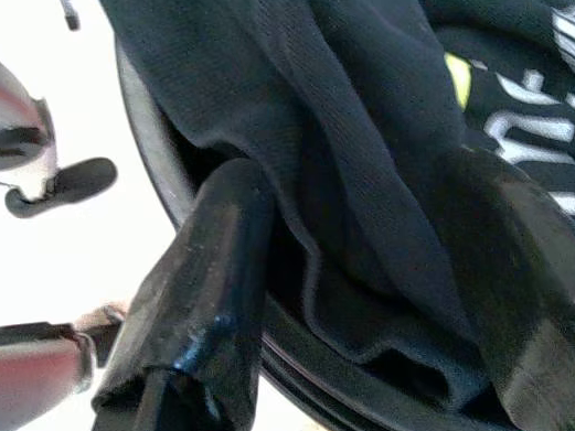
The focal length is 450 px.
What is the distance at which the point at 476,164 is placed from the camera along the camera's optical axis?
3.26 inches

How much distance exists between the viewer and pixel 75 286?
72.4 cm

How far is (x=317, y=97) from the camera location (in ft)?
0.31

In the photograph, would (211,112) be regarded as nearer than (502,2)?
Yes

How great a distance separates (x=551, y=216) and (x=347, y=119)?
44 millimetres

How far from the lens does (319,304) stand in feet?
0.35

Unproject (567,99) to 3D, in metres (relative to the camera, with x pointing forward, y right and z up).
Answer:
(0.161, 0.106, 0.044)

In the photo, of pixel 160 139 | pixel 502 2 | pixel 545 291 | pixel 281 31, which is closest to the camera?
pixel 545 291

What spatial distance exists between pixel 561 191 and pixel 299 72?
107 millimetres

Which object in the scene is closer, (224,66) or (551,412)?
(551,412)

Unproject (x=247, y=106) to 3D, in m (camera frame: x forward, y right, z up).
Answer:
(0.103, -0.009, 0.026)

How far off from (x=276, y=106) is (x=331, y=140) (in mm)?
16

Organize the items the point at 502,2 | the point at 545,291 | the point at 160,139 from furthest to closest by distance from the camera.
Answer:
the point at 502,2, the point at 160,139, the point at 545,291

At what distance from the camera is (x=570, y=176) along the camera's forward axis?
14.9 cm

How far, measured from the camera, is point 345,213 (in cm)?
10.5

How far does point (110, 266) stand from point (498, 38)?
691mm

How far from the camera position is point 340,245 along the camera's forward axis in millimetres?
106

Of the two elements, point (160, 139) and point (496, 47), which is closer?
point (160, 139)

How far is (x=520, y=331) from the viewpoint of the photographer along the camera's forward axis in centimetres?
6.6

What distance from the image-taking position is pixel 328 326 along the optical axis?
0.10 metres

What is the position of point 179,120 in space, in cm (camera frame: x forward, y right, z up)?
(10.9, -2.7, 2.3)

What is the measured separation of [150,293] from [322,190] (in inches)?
2.07

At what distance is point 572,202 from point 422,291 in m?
0.08
